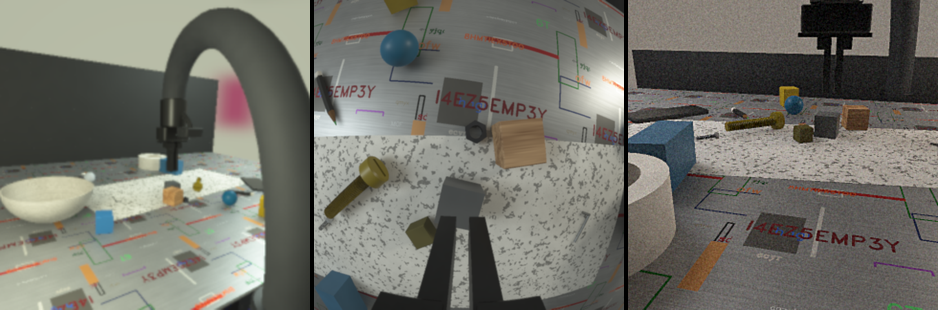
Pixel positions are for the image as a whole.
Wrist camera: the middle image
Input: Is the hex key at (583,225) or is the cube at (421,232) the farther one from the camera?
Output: The hex key sits farther back.
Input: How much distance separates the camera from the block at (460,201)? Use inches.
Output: The depth is 5.4 in.
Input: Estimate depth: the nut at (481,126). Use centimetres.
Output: Roughly 15.9 cm from the viewpoint.
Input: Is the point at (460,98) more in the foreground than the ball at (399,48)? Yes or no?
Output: no
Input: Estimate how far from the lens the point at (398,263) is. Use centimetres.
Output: It's 17.6 cm away.
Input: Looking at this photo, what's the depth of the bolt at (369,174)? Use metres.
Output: It's roughly 0.138 m from the lens.
